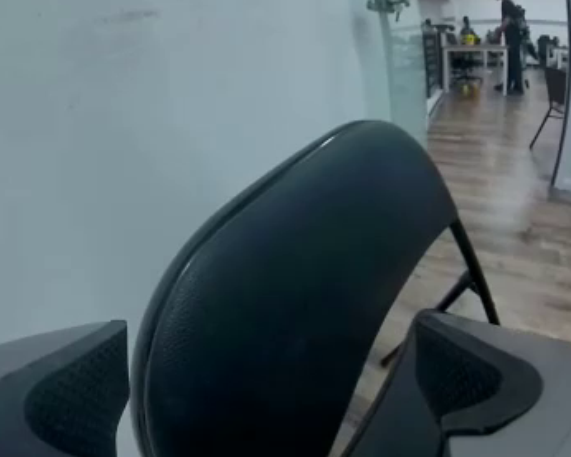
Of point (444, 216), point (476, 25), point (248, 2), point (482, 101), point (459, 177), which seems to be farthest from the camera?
point (476, 25)

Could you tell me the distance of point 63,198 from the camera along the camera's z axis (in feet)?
0.825

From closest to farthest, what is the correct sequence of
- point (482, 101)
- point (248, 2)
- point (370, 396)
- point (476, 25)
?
point (248, 2)
point (370, 396)
point (482, 101)
point (476, 25)

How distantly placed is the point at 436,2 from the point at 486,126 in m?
3.471

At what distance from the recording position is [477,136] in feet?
6.240

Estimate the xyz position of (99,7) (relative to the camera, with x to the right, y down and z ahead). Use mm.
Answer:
(-246, -289, 205)

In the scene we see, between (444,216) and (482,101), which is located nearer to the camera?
(444,216)

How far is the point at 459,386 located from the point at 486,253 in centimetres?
122.0

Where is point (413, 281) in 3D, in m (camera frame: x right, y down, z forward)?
(0.530, 0.226, 0.979)

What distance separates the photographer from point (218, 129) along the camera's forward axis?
0.411m

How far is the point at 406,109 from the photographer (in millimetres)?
921

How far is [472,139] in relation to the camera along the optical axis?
1864 millimetres

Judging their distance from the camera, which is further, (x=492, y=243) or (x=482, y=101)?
(x=482, y=101)

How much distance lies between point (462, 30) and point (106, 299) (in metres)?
5.400

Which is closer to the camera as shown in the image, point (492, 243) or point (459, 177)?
point (492, 243)

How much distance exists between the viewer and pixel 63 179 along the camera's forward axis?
24.5cm

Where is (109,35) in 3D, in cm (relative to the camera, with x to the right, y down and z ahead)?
(-23.6, -25.5, 23.1)

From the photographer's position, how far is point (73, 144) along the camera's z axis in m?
0.244

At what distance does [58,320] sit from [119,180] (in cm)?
22.4

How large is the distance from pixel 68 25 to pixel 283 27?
43.7cm

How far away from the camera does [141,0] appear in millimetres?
241

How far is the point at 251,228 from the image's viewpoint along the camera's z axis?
0.145 m

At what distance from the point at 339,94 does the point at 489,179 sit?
1.348 m
